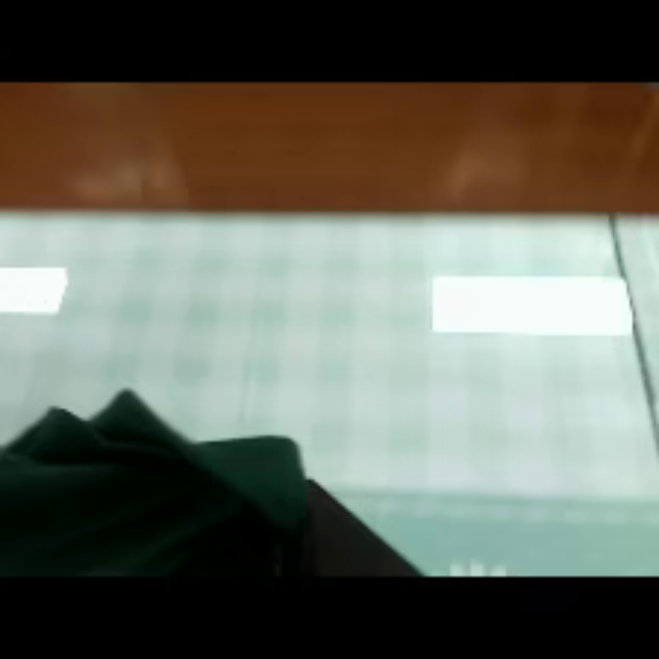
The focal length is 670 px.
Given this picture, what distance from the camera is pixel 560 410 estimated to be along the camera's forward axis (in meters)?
0.677

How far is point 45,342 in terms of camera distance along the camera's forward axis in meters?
0.762

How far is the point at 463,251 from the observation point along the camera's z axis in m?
0.790

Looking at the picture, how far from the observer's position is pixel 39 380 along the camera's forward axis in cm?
73.6

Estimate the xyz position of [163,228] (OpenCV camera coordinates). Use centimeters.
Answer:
(-15.4, -17.4, 84.3)

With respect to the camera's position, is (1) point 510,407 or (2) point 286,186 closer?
(1) point 510,407

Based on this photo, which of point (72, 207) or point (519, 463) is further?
point (72, 207)

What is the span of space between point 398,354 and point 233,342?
180mm

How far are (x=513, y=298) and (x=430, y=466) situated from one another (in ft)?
0.748

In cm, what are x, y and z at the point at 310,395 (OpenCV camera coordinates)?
(2.5, 3.0, 70.3)

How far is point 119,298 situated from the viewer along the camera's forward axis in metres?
0.787

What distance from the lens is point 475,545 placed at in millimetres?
614

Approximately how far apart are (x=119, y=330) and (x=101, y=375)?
0.193 ft

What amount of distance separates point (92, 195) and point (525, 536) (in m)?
0.660

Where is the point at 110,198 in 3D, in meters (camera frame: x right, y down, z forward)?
(-0.228, -0.219, 0.876)

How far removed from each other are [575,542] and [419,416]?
182 millimetres

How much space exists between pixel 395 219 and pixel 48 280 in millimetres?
425

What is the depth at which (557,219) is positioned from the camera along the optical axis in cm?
80.4

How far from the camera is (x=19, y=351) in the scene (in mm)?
758

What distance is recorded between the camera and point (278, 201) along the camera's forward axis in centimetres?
84.7

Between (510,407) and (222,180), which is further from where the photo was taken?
(222,180)
